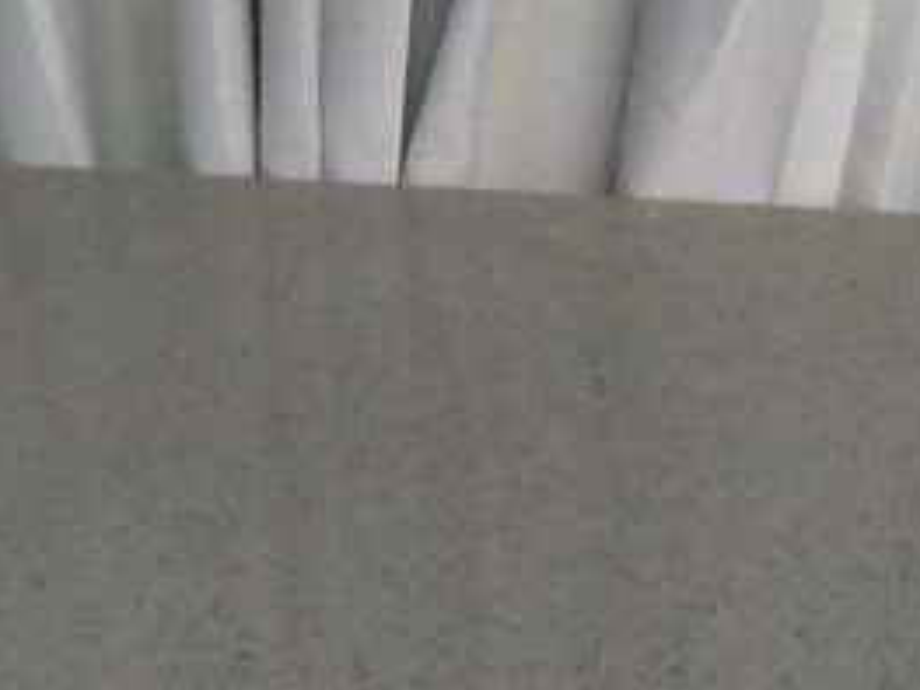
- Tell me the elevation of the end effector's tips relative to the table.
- I'd estimate 23.1 cm.
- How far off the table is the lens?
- It's 30.4 cm up.
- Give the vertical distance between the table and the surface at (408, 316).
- It's 0.0 cm up.
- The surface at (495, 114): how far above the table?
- It's 3.8 cm up.
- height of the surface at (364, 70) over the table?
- Its height is 6.3 cm.
